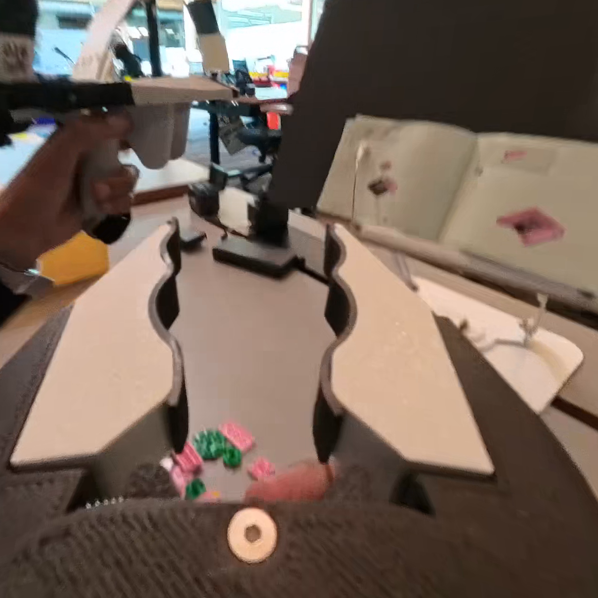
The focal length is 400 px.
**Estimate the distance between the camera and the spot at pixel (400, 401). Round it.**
8 cm

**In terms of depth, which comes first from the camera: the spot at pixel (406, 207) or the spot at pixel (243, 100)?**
the spot at pixel (406, 207)

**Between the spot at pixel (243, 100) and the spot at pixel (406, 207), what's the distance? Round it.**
235 cm

